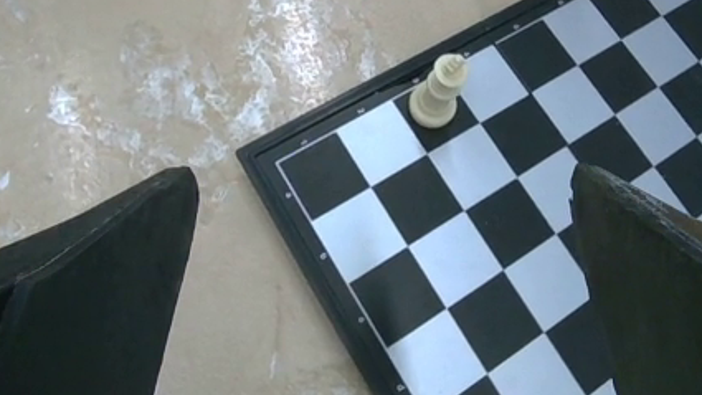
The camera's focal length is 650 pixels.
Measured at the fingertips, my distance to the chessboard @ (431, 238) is 19cm.
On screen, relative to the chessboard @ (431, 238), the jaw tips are higher.
